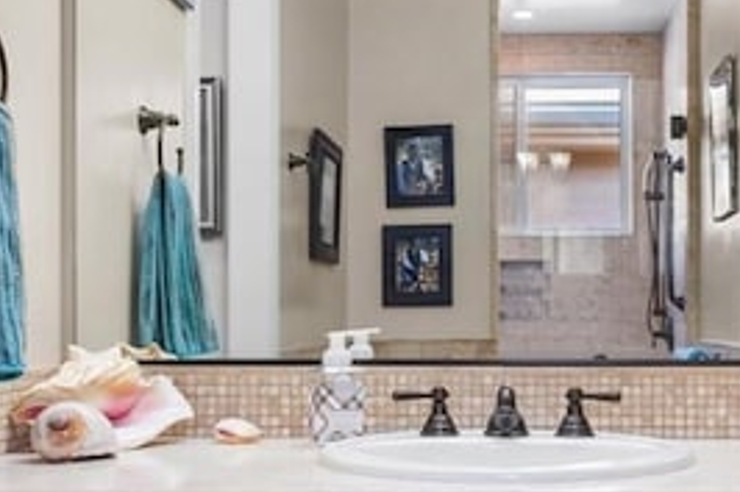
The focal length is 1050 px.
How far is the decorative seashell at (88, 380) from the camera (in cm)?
159.2
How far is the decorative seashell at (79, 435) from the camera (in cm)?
144.8
